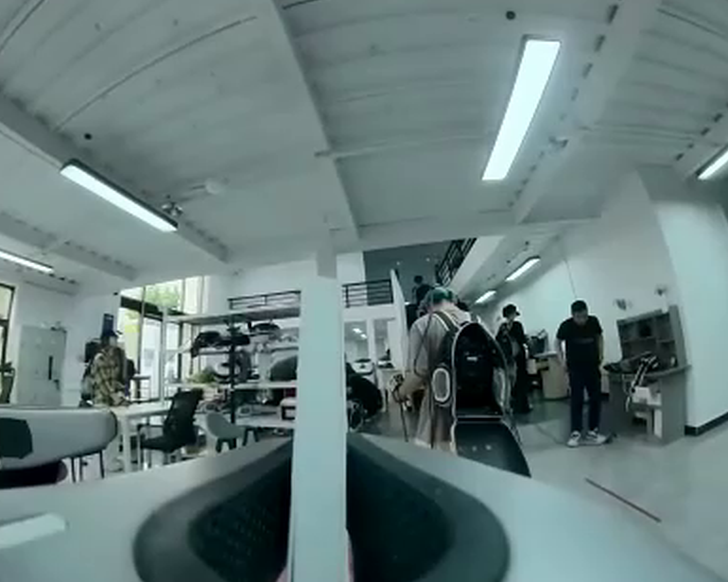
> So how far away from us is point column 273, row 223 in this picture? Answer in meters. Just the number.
3.07
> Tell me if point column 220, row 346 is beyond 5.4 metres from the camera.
nope
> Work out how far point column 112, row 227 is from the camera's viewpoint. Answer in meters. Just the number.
2.54
